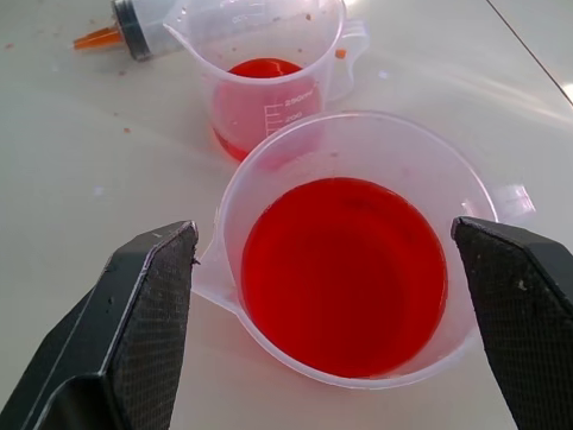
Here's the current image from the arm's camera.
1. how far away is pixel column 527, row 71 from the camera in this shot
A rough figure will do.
313 mm.
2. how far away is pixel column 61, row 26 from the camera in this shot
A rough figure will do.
311 mm.
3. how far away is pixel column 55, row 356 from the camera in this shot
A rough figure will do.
60 mm.
